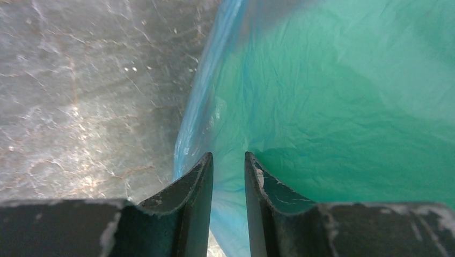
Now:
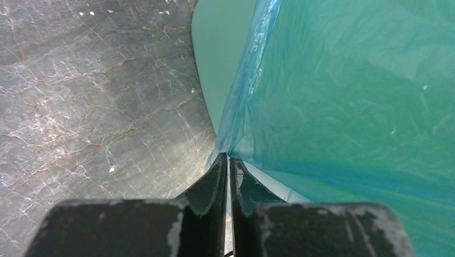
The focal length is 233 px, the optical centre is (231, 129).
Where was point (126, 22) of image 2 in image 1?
[160, 77]
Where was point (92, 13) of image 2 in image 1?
[134, 69]
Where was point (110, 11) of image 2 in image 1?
[149, 68]
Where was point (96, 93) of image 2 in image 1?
[126, 133]
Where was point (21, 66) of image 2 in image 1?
[73, 107]
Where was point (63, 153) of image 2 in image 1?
[90, 181]
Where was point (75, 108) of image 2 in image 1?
[107, 145]
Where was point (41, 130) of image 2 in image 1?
[77, 160]
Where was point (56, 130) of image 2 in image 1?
[88, 161]
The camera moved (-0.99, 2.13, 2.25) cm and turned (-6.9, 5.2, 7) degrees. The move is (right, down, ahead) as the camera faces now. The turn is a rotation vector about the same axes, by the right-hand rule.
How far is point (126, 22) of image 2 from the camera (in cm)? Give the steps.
Match in image 1: (160, 77)
Lens distortion: small
With the camera's turn undone = (160, 77) rotated by (6.9, -5.2, -7) degrees = (125, 55)
Disparity in y = 55 - 22 = 33 px
Pixels from centre = 55 - 129 = -74 px
Depth = (focal length * move down - pixels from centre * move ahead) / disparity = (233 * 2.13 - (-74) * 2.25) / 33 = (496.29 - (-166.5)) / 33 = 662.79 / 33 = 20.1 cm
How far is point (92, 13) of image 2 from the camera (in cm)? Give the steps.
Match in image 1: (134, 69)
Lens distortion: small
With the camera's turn undone = (134, 69) rotated by (6.9, -5.2, -7) degrees = (95, 49)
Disparity in y = 49 - 13 = 36 px
Pixels from centre = 49 - 129 = -80 px
Depth = (focal length * move down - pixels from centre * move ahead) / disparity = (233 * 2.13 - (-80) * 2.25) / 36 = (496.29 - (-180)) / 36 = 676.29 / 36 = 18.8 cm
